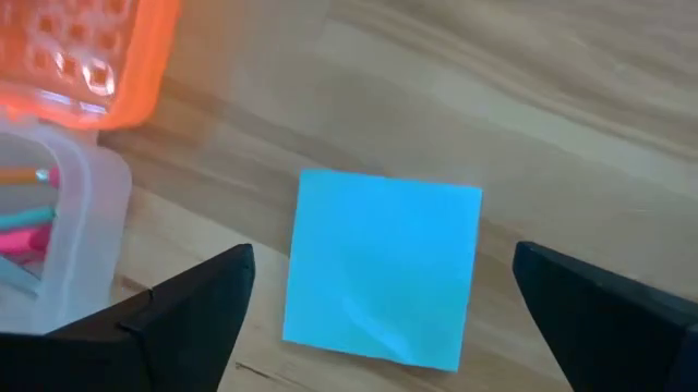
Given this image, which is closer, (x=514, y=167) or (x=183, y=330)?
(x=183, y=330)

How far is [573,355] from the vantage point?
0.270ft

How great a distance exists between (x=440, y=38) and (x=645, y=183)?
102mm

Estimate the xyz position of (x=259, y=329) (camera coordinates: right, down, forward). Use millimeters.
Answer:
(-45, 61, 163)

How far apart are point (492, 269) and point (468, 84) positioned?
79 mm

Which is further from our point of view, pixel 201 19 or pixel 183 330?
pixel 201 19

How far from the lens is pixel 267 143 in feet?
0.531

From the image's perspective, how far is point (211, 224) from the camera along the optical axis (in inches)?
6.55

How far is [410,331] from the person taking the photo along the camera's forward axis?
14.8 centimetres

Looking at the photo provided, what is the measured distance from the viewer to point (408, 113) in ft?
0.502

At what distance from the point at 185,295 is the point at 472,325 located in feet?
0.398

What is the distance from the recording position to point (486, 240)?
15.0cm

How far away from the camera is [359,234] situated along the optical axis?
153mm

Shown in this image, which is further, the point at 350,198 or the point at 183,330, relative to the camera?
the point at 350,198

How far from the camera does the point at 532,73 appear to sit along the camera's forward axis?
14.6 cm

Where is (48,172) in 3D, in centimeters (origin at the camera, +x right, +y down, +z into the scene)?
(-15.3, -1.2, 17.4)

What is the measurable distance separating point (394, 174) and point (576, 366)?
95 millimetres
